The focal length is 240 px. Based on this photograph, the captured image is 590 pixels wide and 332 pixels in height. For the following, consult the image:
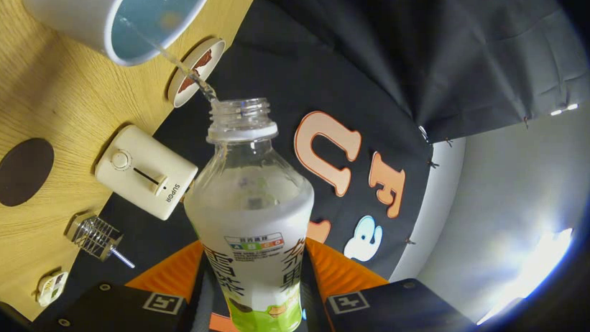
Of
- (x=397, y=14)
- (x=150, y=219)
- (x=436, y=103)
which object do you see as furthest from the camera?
(x=436, y=103)

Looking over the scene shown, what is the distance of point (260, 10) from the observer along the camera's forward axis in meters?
0.834

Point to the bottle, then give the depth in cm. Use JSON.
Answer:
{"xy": [252, 217], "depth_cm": 8.6}

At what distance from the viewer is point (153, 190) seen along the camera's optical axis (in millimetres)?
313

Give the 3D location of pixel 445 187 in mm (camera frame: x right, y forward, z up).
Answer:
(1244, 1650, -237)

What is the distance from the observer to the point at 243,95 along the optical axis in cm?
74.9

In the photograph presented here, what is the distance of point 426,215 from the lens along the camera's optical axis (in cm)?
145.2

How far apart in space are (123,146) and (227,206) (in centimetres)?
31.2

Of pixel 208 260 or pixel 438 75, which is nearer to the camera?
pixel 208 260

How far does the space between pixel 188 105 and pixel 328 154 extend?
543 millimetres

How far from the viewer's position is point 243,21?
31.73 inches

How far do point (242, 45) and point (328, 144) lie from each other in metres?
0.555

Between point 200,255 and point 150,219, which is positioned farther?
point 150,219

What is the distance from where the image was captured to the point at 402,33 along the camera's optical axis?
2.662 ft

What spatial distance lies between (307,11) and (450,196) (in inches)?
76.09

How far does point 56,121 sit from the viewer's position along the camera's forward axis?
14.0cm

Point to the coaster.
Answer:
(200,66)

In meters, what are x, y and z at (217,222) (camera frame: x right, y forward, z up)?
(-0.029, 0.085, -0.026)

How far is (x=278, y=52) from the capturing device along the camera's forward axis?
86.0cm
